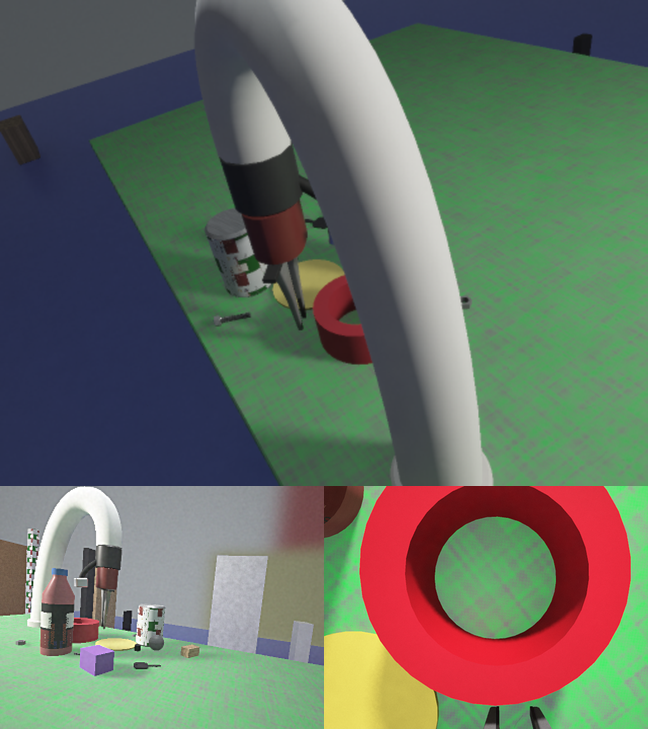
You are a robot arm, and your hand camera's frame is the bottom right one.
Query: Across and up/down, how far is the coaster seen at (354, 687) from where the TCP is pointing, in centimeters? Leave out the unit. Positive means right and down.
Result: [-9.9, -0.5]
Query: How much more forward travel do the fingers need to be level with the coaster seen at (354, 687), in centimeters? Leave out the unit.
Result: 1.7
